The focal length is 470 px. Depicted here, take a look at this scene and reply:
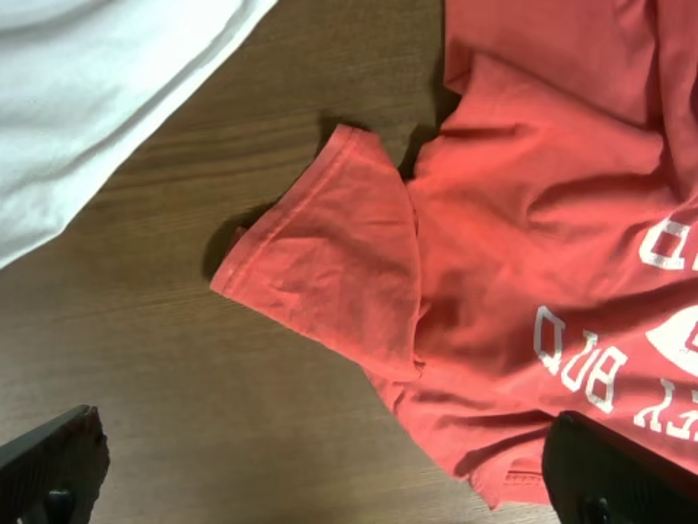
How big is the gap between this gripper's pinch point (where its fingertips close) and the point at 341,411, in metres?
0.243

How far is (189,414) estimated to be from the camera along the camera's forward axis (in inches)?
12.82

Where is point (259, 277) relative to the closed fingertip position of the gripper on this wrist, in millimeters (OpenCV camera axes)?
(-50, -25, 192)

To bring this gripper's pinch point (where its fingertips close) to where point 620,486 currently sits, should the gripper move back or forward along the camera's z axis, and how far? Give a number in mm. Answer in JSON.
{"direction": "back", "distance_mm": 20}

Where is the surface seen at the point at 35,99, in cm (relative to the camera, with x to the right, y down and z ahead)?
(-19.0, -9.8, 27.3)

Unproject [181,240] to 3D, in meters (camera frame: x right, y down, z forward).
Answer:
(-0.107, -0.013, 0.296)

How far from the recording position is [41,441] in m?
0.073

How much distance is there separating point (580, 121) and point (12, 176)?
347 mm

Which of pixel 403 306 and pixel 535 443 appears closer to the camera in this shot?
pixel 403 306

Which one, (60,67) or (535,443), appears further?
(535,443)

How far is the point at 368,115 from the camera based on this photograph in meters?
0.281

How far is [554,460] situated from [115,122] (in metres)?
0.287

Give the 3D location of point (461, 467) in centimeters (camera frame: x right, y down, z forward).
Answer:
(7.7, 14.1, 32.8)

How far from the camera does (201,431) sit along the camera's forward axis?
329 mm

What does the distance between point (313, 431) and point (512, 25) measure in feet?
0.935

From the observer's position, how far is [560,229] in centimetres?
28.7

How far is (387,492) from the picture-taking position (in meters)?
0.344

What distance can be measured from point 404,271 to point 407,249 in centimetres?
1.4

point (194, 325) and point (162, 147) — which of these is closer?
point (162, 147)

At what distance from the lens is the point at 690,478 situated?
0.224ft

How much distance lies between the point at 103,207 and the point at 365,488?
265 mm

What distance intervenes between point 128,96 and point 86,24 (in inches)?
1.81

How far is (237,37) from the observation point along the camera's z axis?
26.9 centimetres

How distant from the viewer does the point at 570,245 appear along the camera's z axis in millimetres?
289

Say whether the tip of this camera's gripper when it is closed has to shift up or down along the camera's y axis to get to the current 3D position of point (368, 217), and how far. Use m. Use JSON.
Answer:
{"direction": "up", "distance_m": 0.062}
